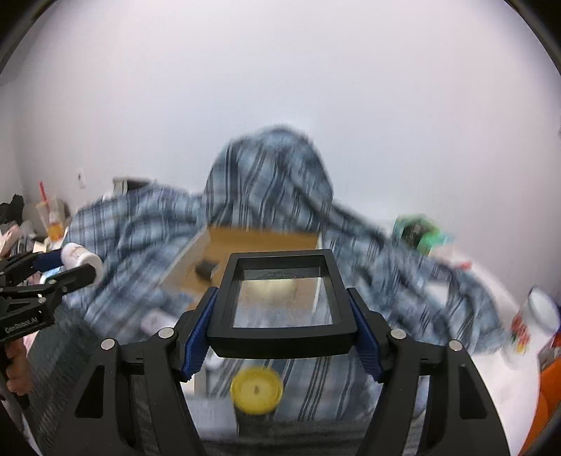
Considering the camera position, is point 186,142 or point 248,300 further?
point 186,142

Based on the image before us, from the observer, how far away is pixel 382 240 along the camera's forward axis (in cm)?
33.9

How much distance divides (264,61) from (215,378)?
0.609 meters

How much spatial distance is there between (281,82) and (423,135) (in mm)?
361

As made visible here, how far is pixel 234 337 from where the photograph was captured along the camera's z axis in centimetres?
8.3

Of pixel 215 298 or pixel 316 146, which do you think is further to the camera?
pixel 316 146

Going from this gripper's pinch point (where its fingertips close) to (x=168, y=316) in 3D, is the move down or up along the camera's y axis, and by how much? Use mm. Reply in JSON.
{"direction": "down", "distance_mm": 85}

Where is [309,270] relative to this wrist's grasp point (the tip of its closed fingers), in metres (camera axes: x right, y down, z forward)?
(0.017, -0.014, 0.002)

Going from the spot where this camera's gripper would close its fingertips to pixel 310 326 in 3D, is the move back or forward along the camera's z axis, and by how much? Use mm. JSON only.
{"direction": "back", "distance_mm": 43}

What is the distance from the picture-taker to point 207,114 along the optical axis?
1.562ft

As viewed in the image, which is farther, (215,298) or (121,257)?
(121,257)

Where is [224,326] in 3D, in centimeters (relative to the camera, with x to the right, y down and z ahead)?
(-2.5, 4.1, 8.9)

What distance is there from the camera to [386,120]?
40.7cm

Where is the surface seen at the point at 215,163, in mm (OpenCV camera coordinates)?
(-121, -134, 382)

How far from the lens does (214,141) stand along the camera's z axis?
51.2 cm

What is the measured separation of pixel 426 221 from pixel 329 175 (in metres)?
0.273

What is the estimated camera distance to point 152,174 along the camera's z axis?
592 mm

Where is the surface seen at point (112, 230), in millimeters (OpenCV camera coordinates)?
(-398, -10, 400)

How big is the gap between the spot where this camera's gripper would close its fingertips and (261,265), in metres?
0.022

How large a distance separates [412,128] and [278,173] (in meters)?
0.353

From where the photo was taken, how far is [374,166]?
0.472m

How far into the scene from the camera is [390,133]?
0.420 m

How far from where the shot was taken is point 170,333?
69 millimetres

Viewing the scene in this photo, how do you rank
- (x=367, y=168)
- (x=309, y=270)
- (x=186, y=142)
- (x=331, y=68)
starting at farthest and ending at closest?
1. (x=186, y=142)
2. (x=367, y=168)
3. (x=331, y=68)
4. (x=309, y=270)

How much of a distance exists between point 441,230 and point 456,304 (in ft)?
1.100

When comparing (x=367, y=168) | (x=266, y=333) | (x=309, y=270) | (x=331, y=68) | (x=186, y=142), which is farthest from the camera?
(x=186, y=142)

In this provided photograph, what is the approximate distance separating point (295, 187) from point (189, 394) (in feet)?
1.194
